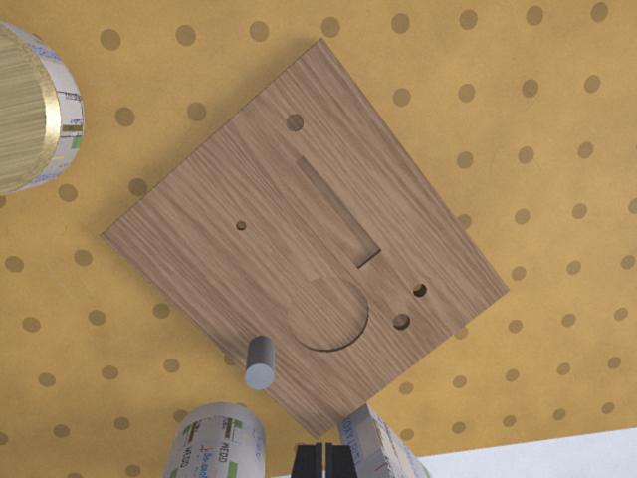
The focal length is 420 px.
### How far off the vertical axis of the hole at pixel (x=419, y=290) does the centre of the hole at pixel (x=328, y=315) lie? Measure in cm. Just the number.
6

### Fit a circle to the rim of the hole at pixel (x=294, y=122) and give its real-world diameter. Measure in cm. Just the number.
1

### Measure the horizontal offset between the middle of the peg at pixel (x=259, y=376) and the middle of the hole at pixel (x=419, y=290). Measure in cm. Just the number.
11

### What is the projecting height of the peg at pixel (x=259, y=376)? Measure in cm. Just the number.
3

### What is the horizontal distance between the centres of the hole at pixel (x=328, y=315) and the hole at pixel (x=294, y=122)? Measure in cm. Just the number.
12

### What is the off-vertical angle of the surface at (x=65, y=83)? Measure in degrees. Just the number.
0

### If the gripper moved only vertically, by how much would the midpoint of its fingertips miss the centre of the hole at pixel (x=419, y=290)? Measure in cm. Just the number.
8

